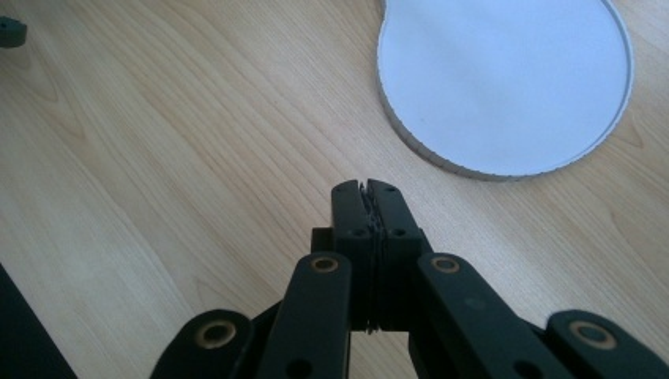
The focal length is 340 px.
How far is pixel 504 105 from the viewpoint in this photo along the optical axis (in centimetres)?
22.8

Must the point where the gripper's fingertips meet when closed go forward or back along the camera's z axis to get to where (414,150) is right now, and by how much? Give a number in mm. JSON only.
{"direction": "forward", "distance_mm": 126}

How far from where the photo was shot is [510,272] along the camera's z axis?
0.723 ft

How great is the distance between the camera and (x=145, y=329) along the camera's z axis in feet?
0.750

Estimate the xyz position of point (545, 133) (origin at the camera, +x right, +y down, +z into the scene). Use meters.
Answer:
(0.138, -0.036, 0.222)

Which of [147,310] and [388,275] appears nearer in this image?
[388,275]

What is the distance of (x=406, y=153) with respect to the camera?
238 millimetres

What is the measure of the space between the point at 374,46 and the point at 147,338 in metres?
0.259

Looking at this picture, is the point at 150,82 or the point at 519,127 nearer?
the point at 519,127

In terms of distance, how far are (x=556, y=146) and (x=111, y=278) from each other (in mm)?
312

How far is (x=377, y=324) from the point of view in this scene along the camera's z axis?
84mm

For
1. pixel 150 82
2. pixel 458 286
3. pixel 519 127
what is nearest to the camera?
pixel 458 286

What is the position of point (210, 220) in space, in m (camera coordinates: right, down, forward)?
(-0.086, 0.022, 0.239)

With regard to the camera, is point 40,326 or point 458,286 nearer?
point 458,286

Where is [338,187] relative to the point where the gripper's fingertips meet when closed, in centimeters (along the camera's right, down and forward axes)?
(-0.7, -0.7, 1.4)

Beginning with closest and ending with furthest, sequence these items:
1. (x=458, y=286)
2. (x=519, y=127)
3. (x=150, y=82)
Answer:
(x=458, y=286) → (x=519, y=127) → (x=150, y=82)

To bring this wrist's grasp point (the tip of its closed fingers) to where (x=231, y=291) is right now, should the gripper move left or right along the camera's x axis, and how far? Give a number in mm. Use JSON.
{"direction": "left", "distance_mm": 78}

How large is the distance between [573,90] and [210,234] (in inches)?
10.41

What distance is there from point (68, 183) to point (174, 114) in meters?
0.092

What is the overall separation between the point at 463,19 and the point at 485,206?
0.434 ft

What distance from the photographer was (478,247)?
0.736 feet

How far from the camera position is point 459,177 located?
233 millimetres

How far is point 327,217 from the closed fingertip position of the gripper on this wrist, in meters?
0.123

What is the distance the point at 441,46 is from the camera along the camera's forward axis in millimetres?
238

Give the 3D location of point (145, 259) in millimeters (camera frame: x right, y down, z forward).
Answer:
(-130, 49, 237)

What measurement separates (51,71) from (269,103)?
17.9 centimetres

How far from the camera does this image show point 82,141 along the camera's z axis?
0.256m
